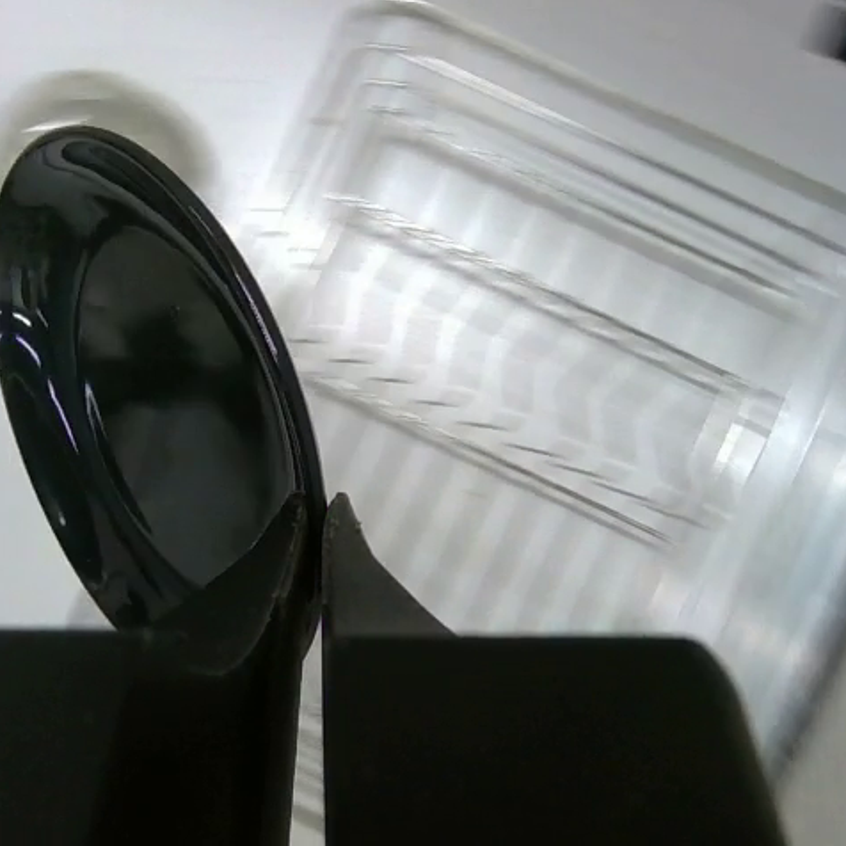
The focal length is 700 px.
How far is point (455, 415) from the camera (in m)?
0.456
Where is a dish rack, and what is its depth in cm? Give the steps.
Pixel: (576, 322)
Edge pixels: (250, 226), (822, 491)
Apparent size = √((822 − 250)² + (491 − 226)²) = 630 px
Real size ≈ 41.7 cm
Distance from the camera = focal length × real size / apparent size = 700 × 41.7 / 630 = 46.3 cm
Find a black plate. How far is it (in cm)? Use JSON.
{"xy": [155, 397], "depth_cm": 19.0}
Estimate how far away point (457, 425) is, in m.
0.456
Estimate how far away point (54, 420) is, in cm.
21.6
